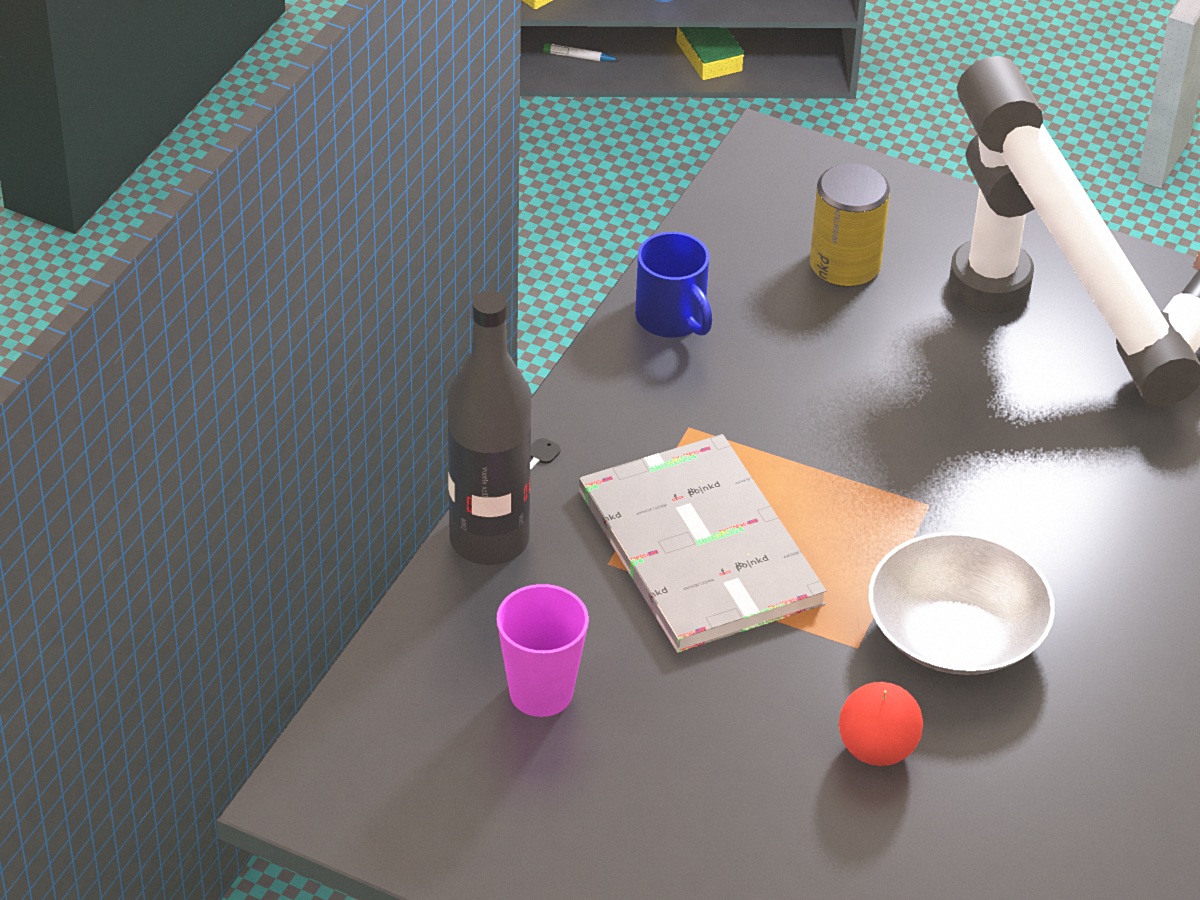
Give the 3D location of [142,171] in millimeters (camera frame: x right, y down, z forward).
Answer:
(-655, -399, 4485)

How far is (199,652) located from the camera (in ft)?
10.800

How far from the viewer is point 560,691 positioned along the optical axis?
278.8cm

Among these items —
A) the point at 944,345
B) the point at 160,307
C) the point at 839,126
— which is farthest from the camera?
the point at 839,126

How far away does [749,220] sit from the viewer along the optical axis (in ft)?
10.803

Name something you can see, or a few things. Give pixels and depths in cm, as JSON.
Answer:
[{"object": "book", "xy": [701, 542], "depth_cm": 294.0}, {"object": "bowl", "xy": [961, 602], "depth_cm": 291.6}]

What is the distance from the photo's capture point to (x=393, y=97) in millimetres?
3260

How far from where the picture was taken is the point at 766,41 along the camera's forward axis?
15.472 feet

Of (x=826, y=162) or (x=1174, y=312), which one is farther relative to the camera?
(x=826, y=162)

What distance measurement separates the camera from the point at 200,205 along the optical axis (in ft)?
9.628

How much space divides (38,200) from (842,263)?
5.149ft

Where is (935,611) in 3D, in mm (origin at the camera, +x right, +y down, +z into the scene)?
(312, 150, 2908)

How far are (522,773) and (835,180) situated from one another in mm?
756

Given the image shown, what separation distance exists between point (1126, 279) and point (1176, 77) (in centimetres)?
139.1

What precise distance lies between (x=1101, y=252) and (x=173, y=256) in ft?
2.940

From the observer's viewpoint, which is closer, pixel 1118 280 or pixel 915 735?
pixel 915 735

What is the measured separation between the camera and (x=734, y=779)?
2767 mm

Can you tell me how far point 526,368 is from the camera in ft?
13.845
